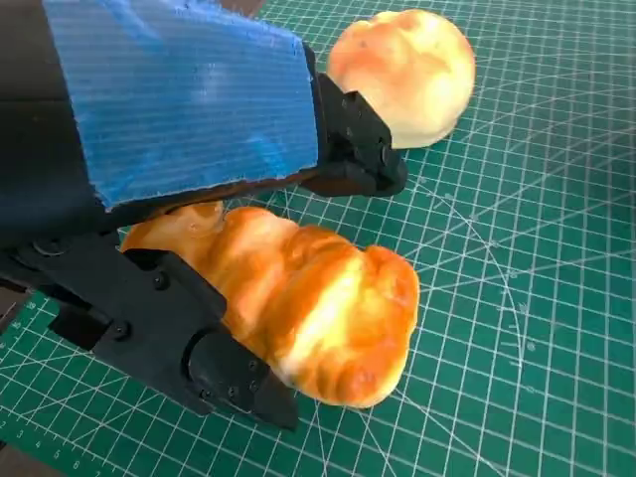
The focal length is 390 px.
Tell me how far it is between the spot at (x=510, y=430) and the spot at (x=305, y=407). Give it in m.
0.074 metres
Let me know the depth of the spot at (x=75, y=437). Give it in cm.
15.0 centimetres
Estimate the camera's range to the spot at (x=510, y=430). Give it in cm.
13.8 centimetres
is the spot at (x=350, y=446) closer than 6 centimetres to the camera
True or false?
false
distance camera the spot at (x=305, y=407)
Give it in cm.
14.8 centimetres
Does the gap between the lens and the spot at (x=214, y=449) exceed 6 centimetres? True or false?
true
